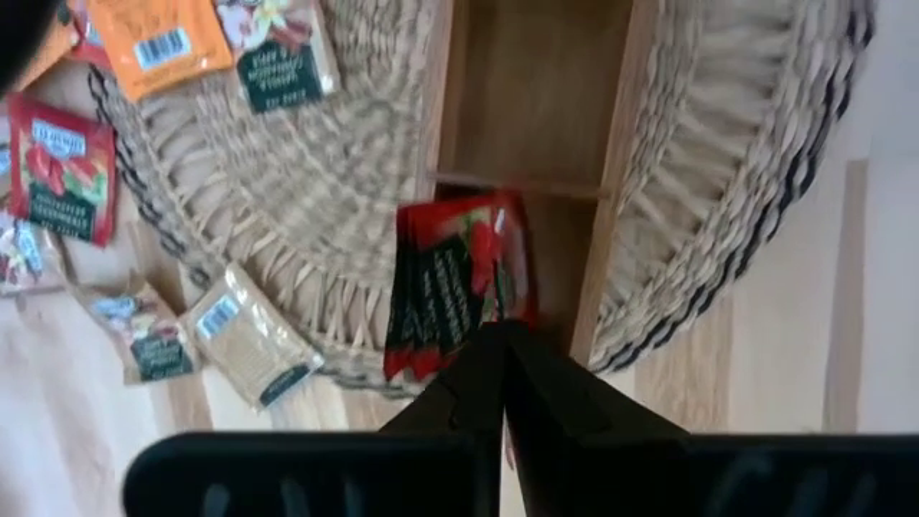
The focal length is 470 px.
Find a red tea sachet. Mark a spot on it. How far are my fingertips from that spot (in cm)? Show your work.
Where the fingertips would meet: at (505, 344), depth ≈ 11.0 cm
Red tea sachet: at (62, 144), depth ≈ 26.3 cm
Forward = object depth − fingertip depth = 26.3 − 11.0 = 15.3 cm
Right of the fingertips ≈ -23.9 cm
Down from the fingertips ≈ -8.7 cm
Straight-line distance = √(forward² + right² + down²) = √(15.3² + (-23.9)² + (-8.7)²) = 29.7 cm
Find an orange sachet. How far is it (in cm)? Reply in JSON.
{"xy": [161, 35], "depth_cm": 23.0}
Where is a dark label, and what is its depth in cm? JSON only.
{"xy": [279, 76], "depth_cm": 23.2}
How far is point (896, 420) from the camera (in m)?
0.228
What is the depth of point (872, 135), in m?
0.200
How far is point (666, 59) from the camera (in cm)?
20.4
